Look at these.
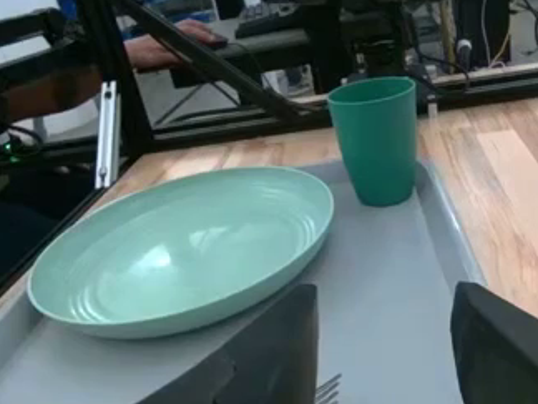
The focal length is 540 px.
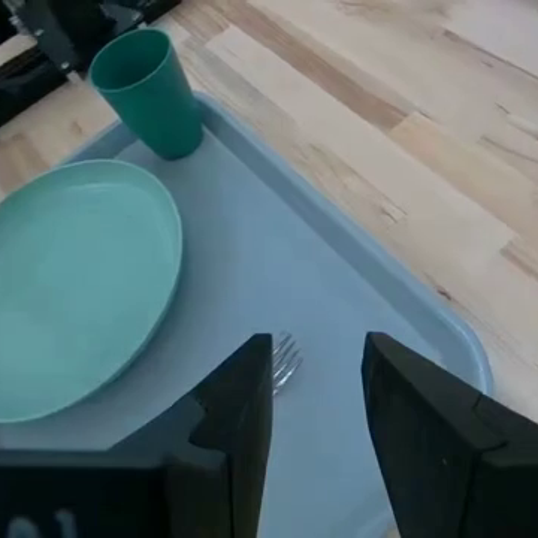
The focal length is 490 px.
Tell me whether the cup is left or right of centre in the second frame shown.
left
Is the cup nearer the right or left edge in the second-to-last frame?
right
